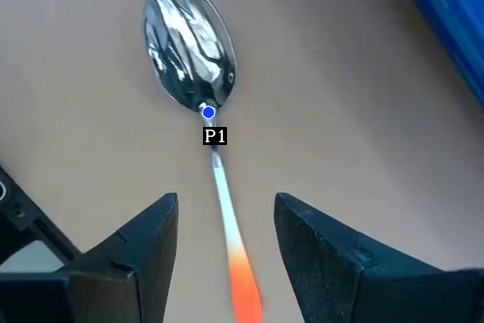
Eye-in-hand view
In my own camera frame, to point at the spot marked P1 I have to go up.
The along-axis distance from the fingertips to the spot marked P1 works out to five centimetres.
